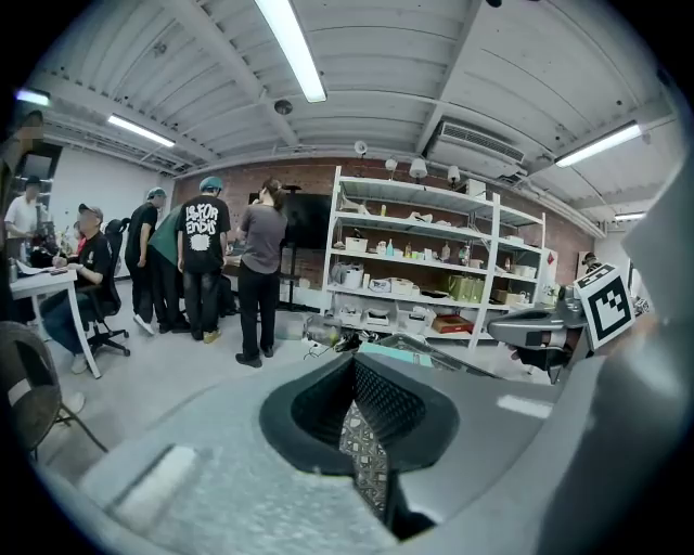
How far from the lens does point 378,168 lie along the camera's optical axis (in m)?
2.222

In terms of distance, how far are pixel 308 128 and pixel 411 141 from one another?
158.8 centimetres

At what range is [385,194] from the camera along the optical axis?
79.18 inches

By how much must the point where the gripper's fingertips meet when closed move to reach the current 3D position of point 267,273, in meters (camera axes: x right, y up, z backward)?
(-0.655, 0.054, -1.097)

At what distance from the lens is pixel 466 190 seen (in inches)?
64.84

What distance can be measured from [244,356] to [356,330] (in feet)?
3.873

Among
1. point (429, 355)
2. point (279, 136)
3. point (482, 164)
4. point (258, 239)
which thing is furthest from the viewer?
point (279, 136)

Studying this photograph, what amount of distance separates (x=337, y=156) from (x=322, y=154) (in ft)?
0.780

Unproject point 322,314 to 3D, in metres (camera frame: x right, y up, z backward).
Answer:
(-0.321, -0.486, -1.888)

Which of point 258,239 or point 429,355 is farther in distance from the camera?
point 258,239

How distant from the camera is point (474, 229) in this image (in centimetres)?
201.3

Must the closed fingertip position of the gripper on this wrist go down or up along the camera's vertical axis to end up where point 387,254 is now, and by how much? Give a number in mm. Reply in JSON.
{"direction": "up", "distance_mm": 275}

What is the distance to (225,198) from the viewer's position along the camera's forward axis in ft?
8.264

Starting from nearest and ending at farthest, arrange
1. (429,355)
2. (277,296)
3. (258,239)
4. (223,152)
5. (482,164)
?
(429,355) < (258,239) < (277,296) < (482,164) < (223,152)

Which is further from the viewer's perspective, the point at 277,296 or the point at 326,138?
the point at 326,138

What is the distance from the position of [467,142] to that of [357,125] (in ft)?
4.918

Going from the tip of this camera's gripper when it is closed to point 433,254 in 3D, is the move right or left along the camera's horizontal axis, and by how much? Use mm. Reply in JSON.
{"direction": "right", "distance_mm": 985}

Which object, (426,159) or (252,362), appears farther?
(426,159)

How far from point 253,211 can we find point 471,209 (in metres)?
2.585

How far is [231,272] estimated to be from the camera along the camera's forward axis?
8.494 ft

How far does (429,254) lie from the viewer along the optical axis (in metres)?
1.789

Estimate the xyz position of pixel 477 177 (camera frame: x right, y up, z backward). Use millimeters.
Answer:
(1978, 1500, -1939)

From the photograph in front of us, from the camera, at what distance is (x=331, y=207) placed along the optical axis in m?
1.730

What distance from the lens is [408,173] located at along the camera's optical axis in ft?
7.161

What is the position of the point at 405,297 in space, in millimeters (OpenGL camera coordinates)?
(616, -266, -1768)

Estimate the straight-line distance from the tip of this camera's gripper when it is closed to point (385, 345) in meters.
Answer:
0.617

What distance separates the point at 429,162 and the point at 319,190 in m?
1.707
